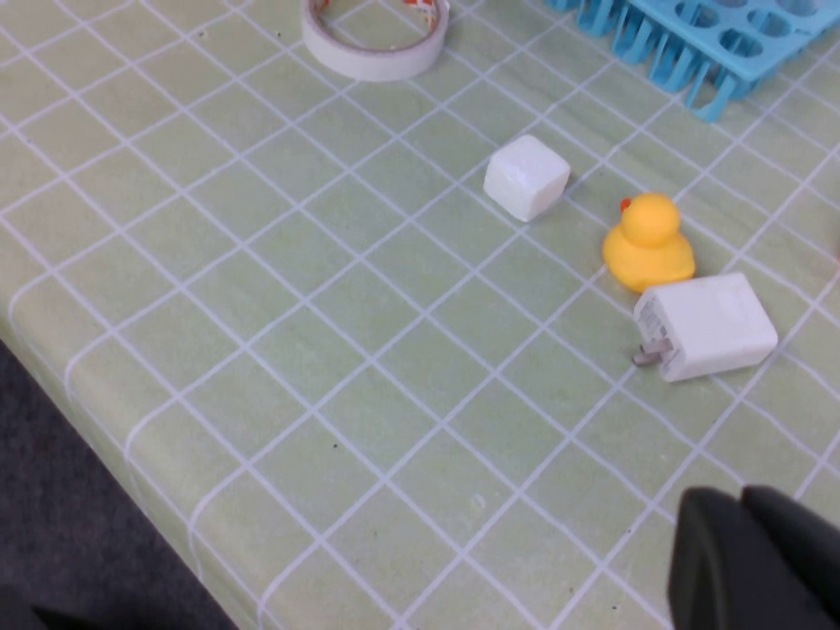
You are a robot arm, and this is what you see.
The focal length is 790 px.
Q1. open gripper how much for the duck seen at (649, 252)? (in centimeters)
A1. 4.2

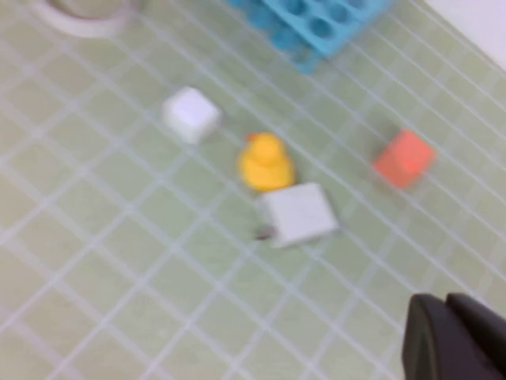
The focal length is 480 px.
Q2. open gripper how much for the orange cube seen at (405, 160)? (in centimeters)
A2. 5.1

